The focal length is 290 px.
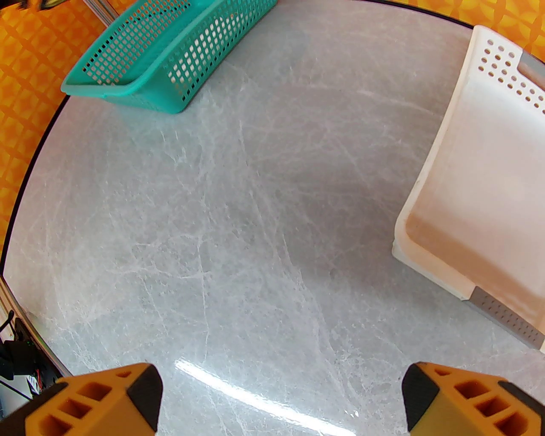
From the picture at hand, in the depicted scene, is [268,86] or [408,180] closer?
[408,180]

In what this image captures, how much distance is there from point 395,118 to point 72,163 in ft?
1.622

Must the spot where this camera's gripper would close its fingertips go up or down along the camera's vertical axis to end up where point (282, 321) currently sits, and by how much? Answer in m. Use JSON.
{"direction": "down", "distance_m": 0.027}

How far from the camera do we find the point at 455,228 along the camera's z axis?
0.220 meters

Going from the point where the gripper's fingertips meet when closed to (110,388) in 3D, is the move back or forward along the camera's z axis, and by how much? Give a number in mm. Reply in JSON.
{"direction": "back", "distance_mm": 22}

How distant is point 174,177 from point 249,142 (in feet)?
0.311

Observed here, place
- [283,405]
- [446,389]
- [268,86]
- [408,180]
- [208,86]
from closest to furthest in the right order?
1. [446,389]
2. [283,405]
3. [408,180]
4. [268,86]
5. [208,86]

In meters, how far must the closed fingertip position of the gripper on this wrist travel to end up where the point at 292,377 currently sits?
0.157

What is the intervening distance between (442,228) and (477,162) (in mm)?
87

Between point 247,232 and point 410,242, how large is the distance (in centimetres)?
15.7

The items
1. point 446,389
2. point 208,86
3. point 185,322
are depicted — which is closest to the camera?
point 446,389

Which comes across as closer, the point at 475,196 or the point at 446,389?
the point at 446,389

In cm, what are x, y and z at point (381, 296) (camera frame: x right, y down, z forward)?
(8.9, 5.3, 22.6)

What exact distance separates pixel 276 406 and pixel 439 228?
0.710ft

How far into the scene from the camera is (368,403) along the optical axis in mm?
205

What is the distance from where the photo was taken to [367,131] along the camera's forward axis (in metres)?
0.265

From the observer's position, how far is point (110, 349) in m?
0.279

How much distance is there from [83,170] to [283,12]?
0.409 metres

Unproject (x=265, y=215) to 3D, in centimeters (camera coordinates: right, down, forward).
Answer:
(-0.9, -1.7, 27.0)

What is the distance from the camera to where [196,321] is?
0.856ft

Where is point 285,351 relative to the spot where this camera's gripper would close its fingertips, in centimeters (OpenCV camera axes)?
(0.6, 5.3, 14.5)

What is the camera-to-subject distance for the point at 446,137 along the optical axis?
0.238m

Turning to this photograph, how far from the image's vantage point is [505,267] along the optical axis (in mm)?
197

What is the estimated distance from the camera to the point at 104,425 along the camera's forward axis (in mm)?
50

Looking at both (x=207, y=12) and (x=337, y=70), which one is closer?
(x=207, y=12)

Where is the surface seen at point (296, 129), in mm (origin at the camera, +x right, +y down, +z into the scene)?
(22, -110, 285)

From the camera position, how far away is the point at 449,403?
5.8 cm
